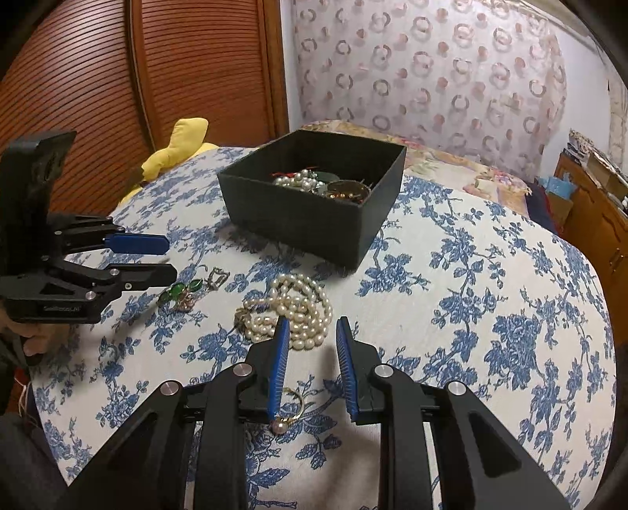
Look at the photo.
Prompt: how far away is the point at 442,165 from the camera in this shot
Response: 0.967 metres.

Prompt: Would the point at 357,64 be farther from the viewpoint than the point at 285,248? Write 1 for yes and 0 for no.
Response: 1

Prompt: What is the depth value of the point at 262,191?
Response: 0.168 metres.

